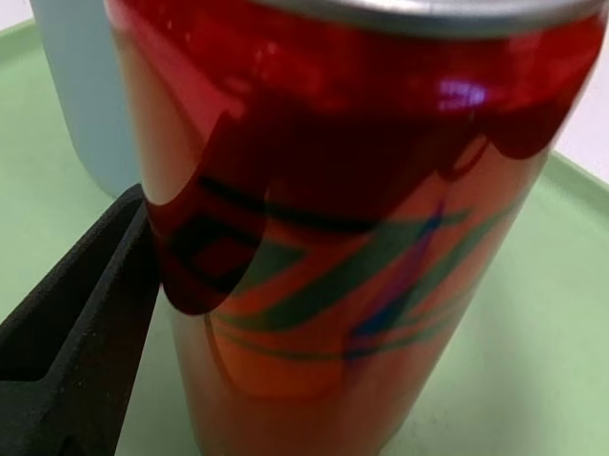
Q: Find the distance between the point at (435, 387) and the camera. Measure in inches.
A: 7.4 inches
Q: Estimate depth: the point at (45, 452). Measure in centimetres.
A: 7.1 centimetres
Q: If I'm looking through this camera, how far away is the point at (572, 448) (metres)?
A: 0.179 metres
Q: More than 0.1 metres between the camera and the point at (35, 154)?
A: Yep
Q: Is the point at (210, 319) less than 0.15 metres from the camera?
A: Yep
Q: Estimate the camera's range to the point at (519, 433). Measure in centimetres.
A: 18.1 centimetres
